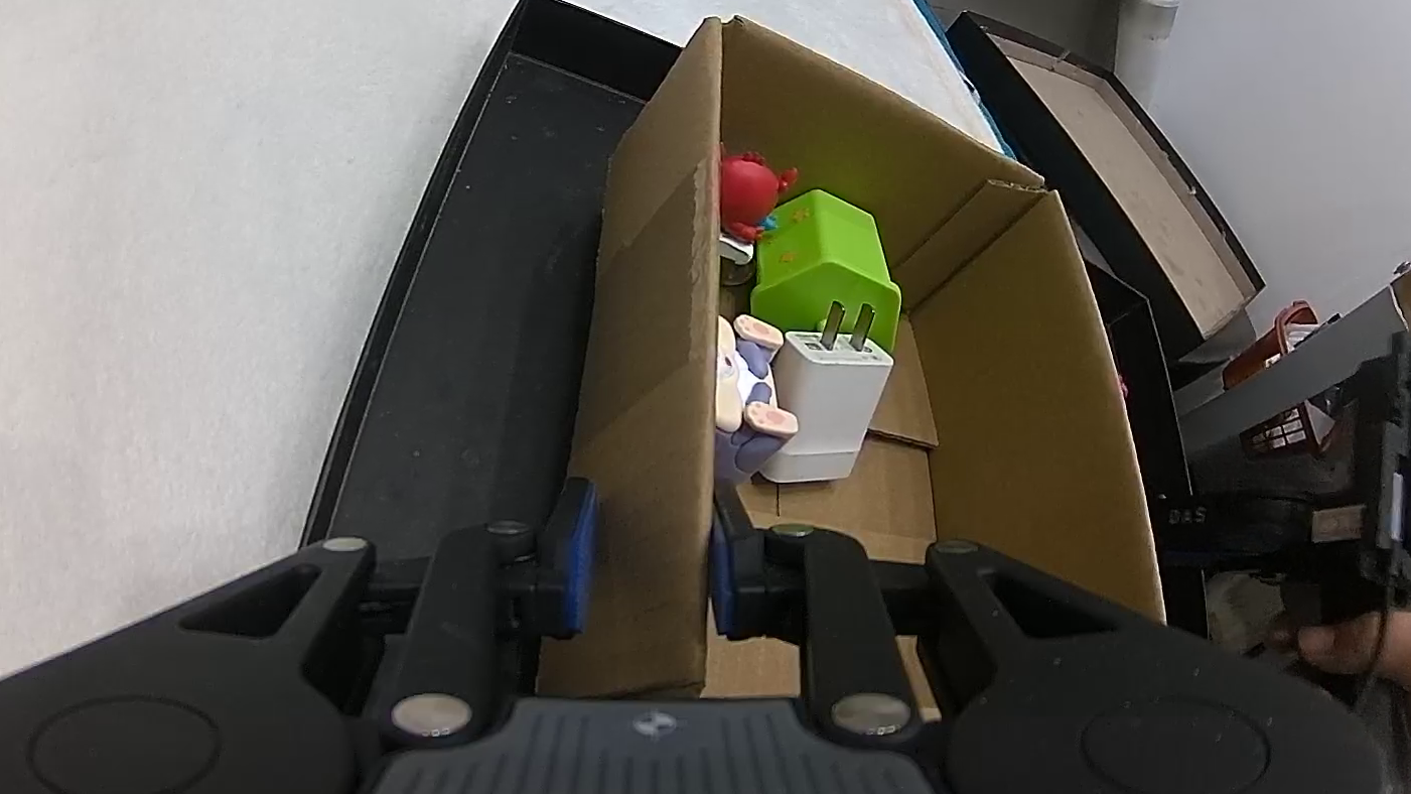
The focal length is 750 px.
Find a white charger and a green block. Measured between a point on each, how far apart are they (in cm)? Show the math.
White charger: pixel (830, 383), depth ≈ 23.7 cm
Green block: pixel (819, 256), depth ≈ 24.4 cm
Gap across the image ≈ 4.1 cm
Depth gap = 24.4 − 23.7 = 0.7 cm
Straight-line distance = √(gap across the image² + depth gap²) = √(4.1² + 0.7²) = 4.2 cm
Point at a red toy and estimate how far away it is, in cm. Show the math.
Position in the image: (751, 187)
Opposite edges: (730, 234), (762, 157)
Span in pixels = √((762 − 730)² + (234 − 157)²) = 83 px
Actual span ≈ 2.9 cm
Depth = focal length × actual span ÷ span in pixels = 750 × 2.9 ÷ 83 = 26.2 cm
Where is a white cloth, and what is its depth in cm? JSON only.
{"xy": [169, 46], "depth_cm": 23.9}
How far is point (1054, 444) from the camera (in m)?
0.231
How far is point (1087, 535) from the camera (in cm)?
20.5
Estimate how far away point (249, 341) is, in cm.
20.4
